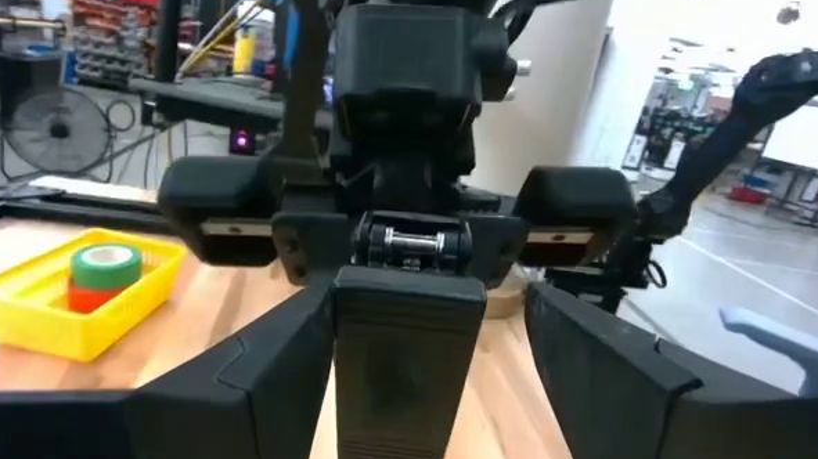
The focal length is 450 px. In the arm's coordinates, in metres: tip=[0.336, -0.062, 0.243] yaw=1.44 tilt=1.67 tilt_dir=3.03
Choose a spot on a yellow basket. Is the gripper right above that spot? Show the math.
Yellow basket: at (65, 329)
Going straight down, the gripper lands at: (422, 340)
Offset right in the image ≈ -0.250 m
Offset up in the image ≈ 0.230 m
Image right, in the arm's axes = (cos(yaw), sin(yaw)) = (cos(1.44), sin(1.44)) = (0.130, 0.991)
Image up, in the arm's axes = (-sin(yaw), cos(yaw)) = (-0.991, 0.130)
Move = offset right · image right + offset up · image up = -0.250 · (0.130, 0.991) + 0.230 · (-0.991, 0.130) = (-0.260, -0.218) m
Goal = tip + move = (0.336, -0.062) + (-0.260, -0.218) = (0.076, -0.280) m
Length of the move = √((-0.260)² + (-0.218)²) = 0.339 m
Lined up (within 0.02 m)? 0.339 ≥ 0.02, so no
